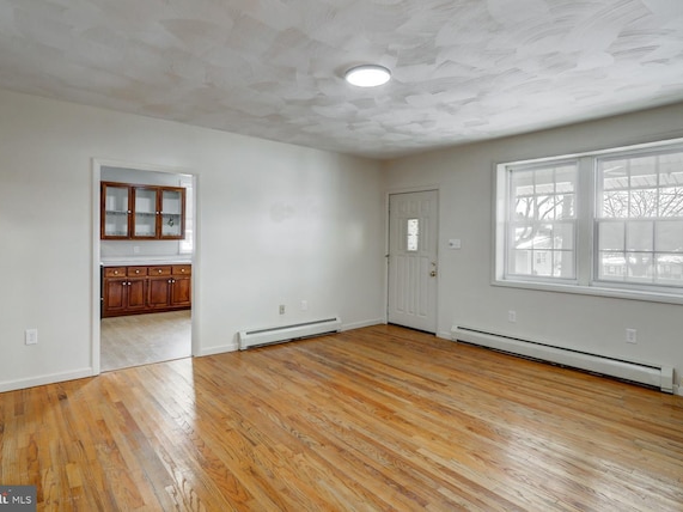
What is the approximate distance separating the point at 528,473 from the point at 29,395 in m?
3.75

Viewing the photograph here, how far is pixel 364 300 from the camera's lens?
6.02 m

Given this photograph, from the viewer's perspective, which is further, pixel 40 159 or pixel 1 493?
pixel 40 159

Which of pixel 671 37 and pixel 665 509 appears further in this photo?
pixel 671 37

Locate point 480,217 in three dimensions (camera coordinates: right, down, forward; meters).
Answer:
(1.72, -0.48, 4.99)

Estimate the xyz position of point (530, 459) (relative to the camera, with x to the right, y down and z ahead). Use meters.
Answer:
(1.14, 1.23, 2.43)

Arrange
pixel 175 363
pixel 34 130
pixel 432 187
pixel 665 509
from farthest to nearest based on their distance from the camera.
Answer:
pixel 432 187, pixel 175 363, pixel 34 130, pixel 665 509

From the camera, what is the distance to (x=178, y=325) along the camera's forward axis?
5839mm

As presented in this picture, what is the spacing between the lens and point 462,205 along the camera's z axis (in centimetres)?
517

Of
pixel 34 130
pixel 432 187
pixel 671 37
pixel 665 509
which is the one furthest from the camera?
pixel 432 187

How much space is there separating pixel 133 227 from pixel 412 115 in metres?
5.17

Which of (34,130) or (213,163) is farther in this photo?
(213,163)

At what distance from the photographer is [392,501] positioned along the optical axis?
2.02 metres

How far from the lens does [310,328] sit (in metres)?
5.27

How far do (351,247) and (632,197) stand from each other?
3.33 m

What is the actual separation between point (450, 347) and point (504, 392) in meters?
1.44

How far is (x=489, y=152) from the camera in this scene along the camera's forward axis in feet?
16.0

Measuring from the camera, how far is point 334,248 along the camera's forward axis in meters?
5.66

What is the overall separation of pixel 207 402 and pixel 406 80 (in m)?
2.92

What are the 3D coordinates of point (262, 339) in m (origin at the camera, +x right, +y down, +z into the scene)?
(-0.95, 1.00, 4.79)

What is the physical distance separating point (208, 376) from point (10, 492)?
5.90 ft

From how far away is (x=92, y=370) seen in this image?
12.2 feet

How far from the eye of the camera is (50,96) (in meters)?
3.37
